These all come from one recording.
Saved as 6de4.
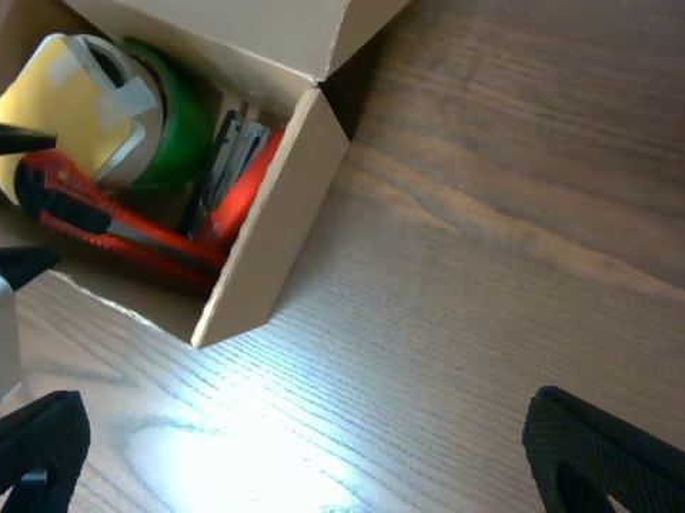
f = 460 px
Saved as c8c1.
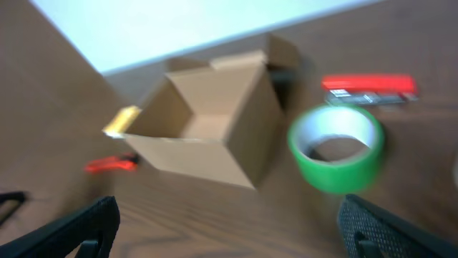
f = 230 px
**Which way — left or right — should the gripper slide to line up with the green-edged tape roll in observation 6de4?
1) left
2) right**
1

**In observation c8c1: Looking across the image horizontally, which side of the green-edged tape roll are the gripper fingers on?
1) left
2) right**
1

